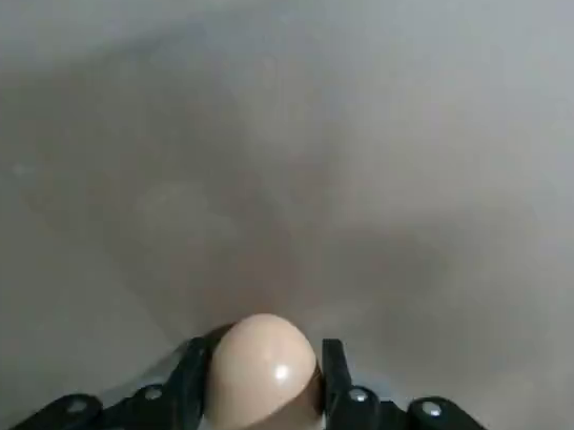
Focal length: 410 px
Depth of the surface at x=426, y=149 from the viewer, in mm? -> 146 millimetres
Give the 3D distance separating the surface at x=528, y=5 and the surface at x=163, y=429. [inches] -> 6.8 inches
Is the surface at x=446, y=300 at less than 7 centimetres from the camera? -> no
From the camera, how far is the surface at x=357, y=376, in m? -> 0.160 metres
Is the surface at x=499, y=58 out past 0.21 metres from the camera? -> no
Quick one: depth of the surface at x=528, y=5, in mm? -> 143 millimetres
